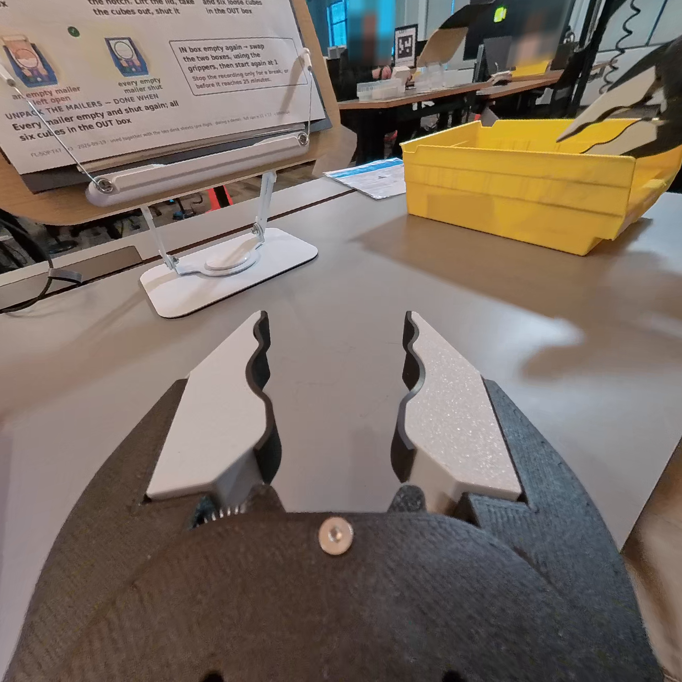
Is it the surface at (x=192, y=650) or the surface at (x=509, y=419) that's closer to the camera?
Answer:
surface at (x=192, y=650)
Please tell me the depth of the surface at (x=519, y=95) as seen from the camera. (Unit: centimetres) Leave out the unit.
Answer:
300.7
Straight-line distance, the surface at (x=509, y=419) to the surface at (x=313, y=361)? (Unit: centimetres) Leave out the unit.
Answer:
19.3
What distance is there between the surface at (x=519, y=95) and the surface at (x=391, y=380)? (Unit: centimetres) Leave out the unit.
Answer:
423.0
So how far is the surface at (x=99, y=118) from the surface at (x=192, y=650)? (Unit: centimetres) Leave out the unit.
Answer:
33.3
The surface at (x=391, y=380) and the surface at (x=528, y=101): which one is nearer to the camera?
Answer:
surface at (x=391, y=380)
